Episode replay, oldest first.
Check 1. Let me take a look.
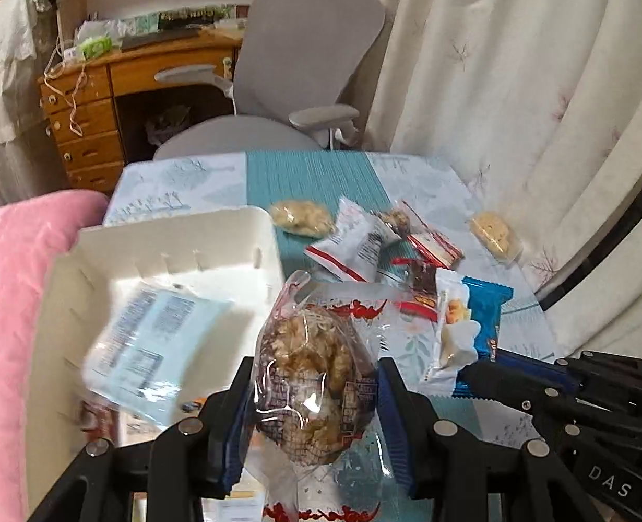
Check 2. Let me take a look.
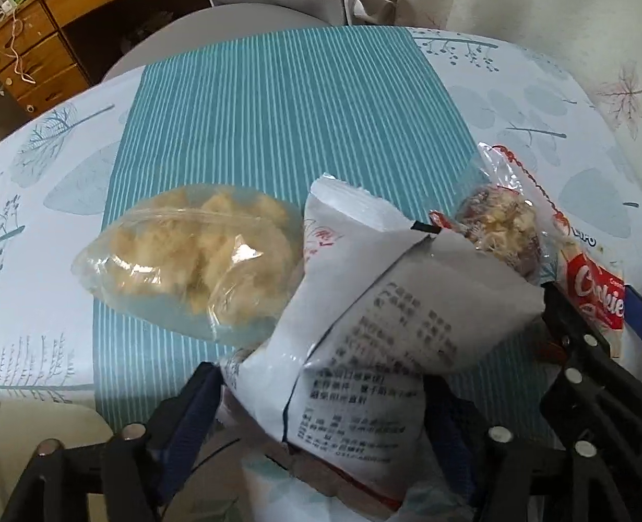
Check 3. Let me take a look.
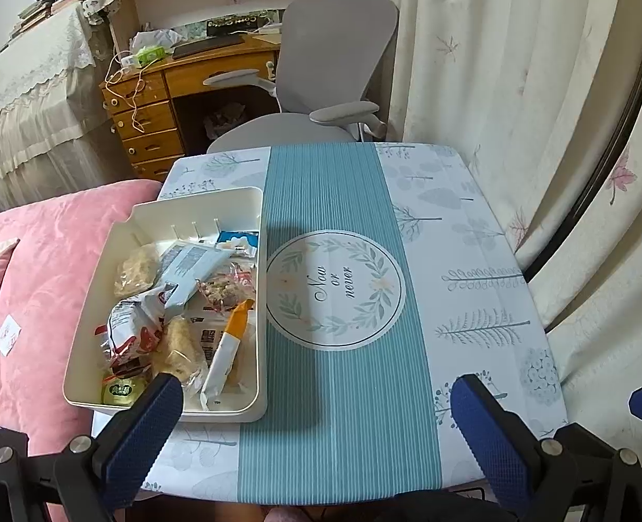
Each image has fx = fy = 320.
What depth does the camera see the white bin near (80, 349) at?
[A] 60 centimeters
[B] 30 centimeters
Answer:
[B] 30 centimeters
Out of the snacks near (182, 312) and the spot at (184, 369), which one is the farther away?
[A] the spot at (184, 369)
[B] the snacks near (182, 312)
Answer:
[B] the snacks near (182, 312)
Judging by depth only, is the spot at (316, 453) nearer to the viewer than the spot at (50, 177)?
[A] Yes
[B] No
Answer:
[A] Yes
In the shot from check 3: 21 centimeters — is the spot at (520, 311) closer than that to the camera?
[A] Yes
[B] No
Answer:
[B] No
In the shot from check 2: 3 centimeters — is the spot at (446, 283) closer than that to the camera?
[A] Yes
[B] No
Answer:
[B] No
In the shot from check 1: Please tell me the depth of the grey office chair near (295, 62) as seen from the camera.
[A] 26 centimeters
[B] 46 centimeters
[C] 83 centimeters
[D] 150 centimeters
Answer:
[C] 83 centimeters
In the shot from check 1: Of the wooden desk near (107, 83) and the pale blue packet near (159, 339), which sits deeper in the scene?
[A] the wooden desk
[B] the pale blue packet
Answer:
[A] the wooden desk
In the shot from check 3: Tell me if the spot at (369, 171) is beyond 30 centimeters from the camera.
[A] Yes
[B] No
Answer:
[A] Yes
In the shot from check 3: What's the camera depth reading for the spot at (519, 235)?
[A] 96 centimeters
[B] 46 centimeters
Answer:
[B] 46 centimeters
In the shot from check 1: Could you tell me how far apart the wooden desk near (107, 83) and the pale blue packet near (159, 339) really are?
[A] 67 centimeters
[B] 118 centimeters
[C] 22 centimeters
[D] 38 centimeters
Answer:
[B] 118 centimeters
